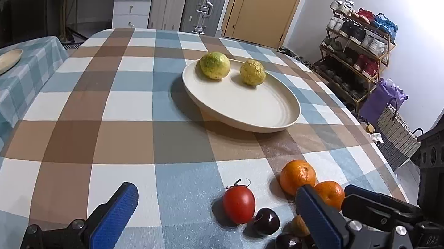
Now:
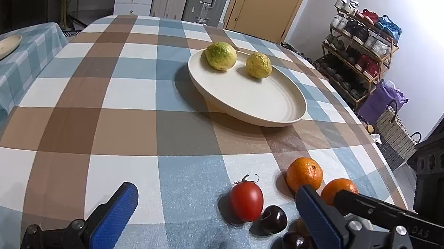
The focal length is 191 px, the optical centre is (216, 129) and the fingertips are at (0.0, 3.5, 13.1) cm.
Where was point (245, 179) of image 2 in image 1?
[237, 183]
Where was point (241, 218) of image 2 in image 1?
[234, 221]
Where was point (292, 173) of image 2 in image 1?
[285, 176]
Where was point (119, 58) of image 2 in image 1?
[117, 72]
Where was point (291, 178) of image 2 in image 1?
[284, 181]
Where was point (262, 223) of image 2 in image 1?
[255, 226]
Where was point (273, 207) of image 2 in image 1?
[265, 210]
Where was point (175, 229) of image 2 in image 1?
[171, 232]
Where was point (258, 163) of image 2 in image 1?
[252, 168]
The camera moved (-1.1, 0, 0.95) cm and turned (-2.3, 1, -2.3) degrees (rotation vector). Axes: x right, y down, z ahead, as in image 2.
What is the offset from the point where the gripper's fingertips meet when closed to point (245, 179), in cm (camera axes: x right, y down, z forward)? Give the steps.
In image 1: (237, 183)
Lens distortion: small
Corrected for the turn = (237, 183) rotated by (2.3, -1, 2.3) degrees = (231, 175)
Parallax in x = 231 − 245 = -14 px
Pixels from centre = 231 − 216 = 15 px
Depth = (focal length × move right − pixels from centre × move ahead) / parallax = (191 × (-1.1) − 15 × 0.95) / (-14) = (-210.1 − 14.25) / (-14) = -224.35 / (-14) = 16.0 cm
Right of the camera = (x − centre x) × depth / focal length = (245 − 216) × 16.0 / 191 = 2.4 cm
Down from the camera = (y − centre y) × depth / focal length = (179 − 129) × 16.0 / 191 = 4.2 cm
From the fingertips = (right, down, depth) − fingertips = (2.4, 4.2, 16.0) − (0.0, 3.5, 13.1) = (2.4, 0.7, 2.9) cm
Is that point where the fingertips would close? no
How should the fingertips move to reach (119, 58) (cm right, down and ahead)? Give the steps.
In image 1: (117, 72)
Lens distortion: too large to triangulate
Depth by eye ≈ 27.0 cm
Right of the camera ≈ -16.2 cm
Down from the camera ≈ -11.6 cm
From the fingertips = (right, down, depth) − fingertips = (-16.2, -11.6, 27.0) − (0.0, 3.5, 13.1) = (-16.2, -15.1, 13.9) cm
Is that point where the fingertips would close? no
